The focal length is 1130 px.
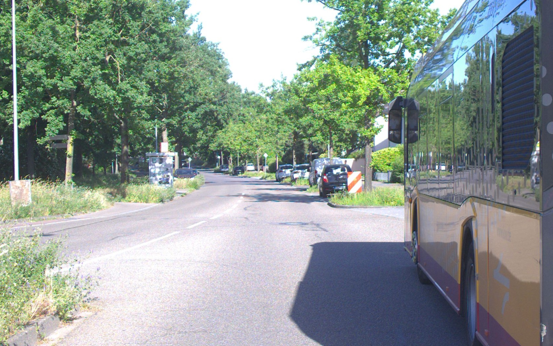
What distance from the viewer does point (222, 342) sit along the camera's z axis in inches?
390

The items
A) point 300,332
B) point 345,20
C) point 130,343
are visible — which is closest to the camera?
point 130,343

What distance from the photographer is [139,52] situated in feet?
165

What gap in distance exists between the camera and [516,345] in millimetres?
6784

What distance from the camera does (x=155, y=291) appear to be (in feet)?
45.0

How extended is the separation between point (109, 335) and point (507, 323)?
176 inches

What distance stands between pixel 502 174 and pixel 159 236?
1777 cm

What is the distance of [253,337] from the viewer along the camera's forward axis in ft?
33.4

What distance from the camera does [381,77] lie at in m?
39.9

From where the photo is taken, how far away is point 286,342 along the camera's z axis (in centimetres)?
993

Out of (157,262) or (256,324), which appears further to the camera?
(157,262)

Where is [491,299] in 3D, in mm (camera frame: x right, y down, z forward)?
(1488, 871, 7821)

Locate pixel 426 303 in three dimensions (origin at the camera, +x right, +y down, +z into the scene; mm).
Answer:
(1680, 1448, 12668)

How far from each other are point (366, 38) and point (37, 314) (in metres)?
32.4

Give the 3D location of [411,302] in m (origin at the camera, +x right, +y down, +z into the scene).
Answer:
(1.53, 1.45, 12.77)

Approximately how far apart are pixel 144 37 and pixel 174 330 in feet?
110

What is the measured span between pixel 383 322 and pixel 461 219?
1731 mm

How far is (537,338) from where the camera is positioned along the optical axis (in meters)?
5.87

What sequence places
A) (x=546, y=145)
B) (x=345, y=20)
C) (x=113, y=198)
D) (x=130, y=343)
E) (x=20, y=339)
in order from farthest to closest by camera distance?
(x=113, y=198) > (x=345, y=20) > (x=130, y=343) > (x=20, y=339) > (x=546, y=145)

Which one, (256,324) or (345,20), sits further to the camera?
(345,20)

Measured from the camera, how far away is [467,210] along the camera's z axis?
942 cm

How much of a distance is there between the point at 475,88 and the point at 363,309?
3.96 meters

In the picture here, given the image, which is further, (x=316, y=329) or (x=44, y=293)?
(x=316, y=329)
